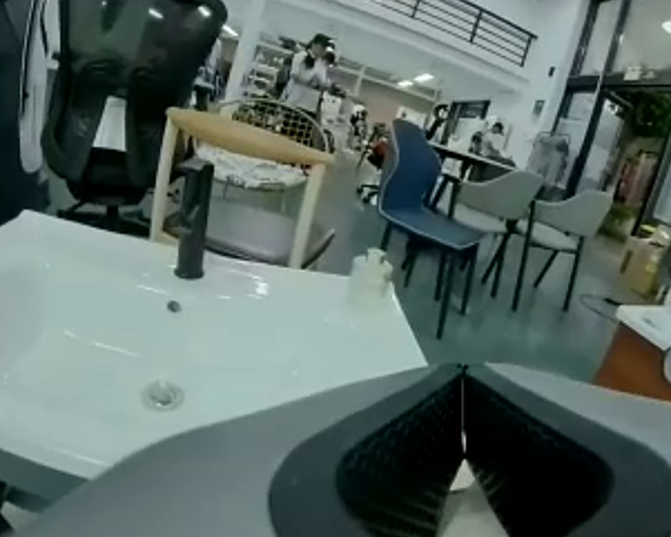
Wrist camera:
The direct distance between the spot at <603, 201> and the bottle at <366, 272> works out to 157 cm.
The bottle at <366, 272> has a depth from the camera of 56 cm.
Taking the spot at <192, 201> as the reference, the spot at <565, 275> is farther away by 188 cm.
The distance of the spot at <524, 313> from the spot at <192, 201> is about 178 cm.
The distance between the lens and the spot at <435, 335> is 141 cm.
Judging by eye, the spot at <406, 188> is 143 cm from the camera.
Between the spot at <603, 201> and the spot at <524, 313>, the one more in the foreground is the spot at <603, 201>.
From the lens, the spot at <656, 179> is about 279 cm away.
